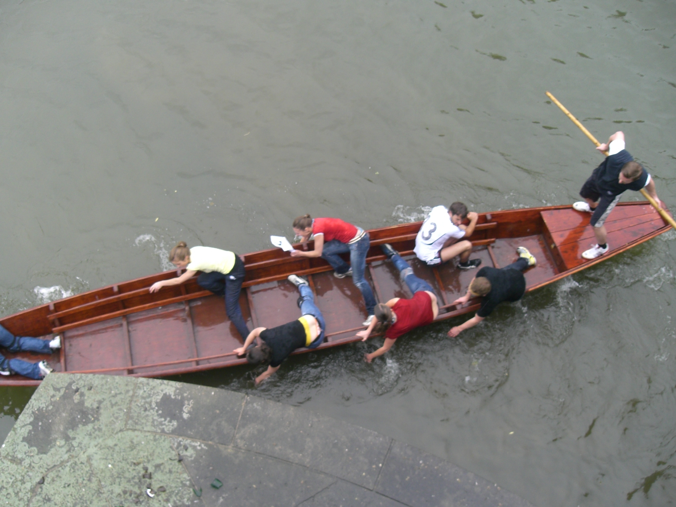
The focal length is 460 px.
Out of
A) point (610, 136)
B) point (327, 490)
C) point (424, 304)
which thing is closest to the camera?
point (327, 490)

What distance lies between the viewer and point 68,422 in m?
5.87

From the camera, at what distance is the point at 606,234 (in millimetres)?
8117

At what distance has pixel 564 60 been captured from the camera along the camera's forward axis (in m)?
11.2

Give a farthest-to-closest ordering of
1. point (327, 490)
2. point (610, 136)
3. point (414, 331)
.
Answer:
point (610, 136) > point (414, 331) > point (327, 490)

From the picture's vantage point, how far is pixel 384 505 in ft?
18.0

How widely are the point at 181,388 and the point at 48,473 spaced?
1763 mm

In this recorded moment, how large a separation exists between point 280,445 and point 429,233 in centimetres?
391

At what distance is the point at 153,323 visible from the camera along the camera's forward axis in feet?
24.5

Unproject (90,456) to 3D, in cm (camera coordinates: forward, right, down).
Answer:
(569, -308, 254)

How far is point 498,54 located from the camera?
11227 mm

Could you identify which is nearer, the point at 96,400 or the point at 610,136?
the point at 96,400

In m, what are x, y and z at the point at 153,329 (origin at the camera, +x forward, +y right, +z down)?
(7.43, -2.99, 1.24)

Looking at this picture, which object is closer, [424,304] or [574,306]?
[424,304]

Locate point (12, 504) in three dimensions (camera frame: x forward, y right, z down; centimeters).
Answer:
(535, -382, 294)

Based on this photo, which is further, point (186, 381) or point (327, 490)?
point (186, 381)

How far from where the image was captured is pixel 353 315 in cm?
771

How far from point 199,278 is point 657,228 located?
8.07m

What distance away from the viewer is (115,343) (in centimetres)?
729

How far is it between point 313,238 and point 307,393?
2.60 m

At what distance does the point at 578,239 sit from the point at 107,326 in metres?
8.26

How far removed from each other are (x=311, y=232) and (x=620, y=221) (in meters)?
5.79

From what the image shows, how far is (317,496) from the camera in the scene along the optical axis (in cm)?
553
